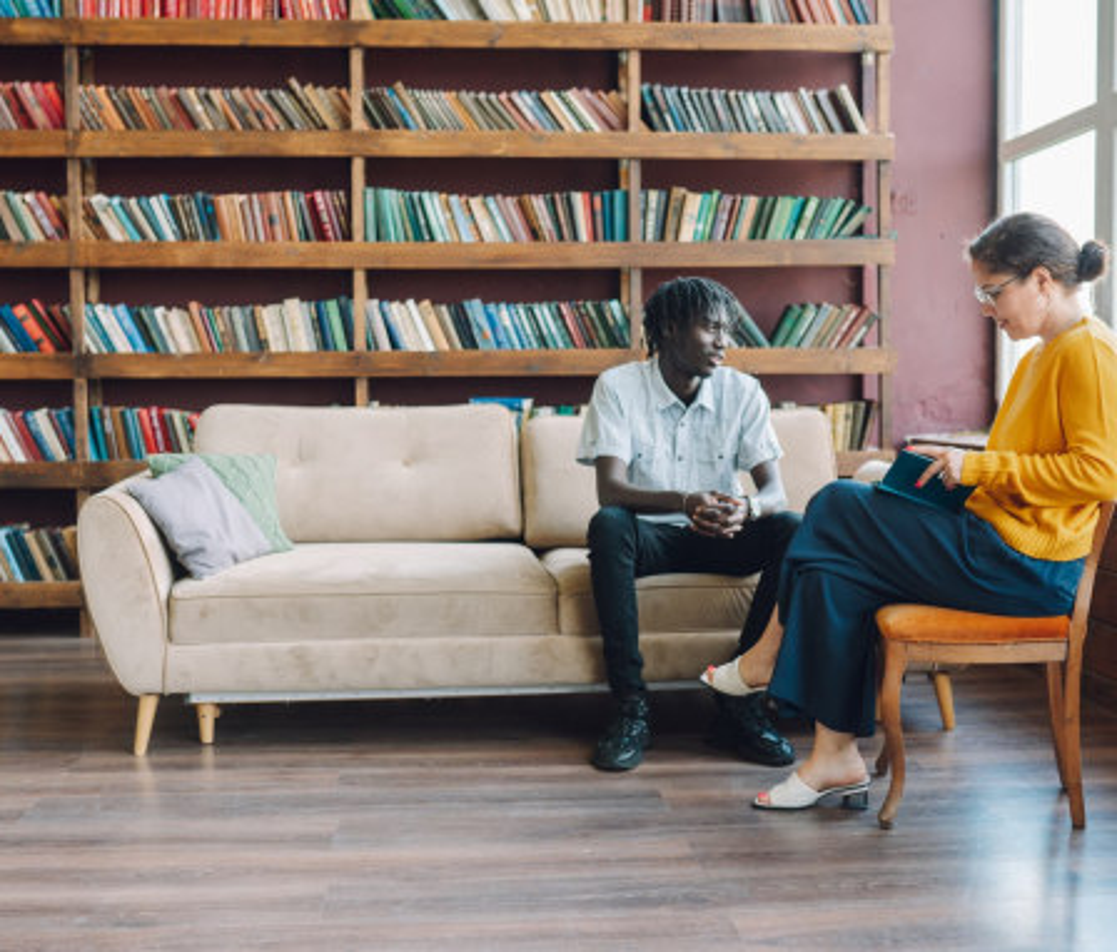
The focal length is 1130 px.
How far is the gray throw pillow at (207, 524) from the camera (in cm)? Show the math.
Edge pixels: (125, 488), (272, 551)
True span ≈ 39.3 cm
Span in the image = √((272 − 125)² + (551 − 488)²) = 160 px
Depth = focal length × true span / span in the image = 1130 × 39.3 / 160 = 277.6 cm
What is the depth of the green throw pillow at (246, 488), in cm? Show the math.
Edge pixels: (147, 458), (291, 546)
True span ≈ 45.5 cm
Span in the image = √((291 − 147)² + (546 − 458)²) = 169 px
Depth = focal length × true span / span in the image = 1130 × 45.5 / 169 = 304.2 cm
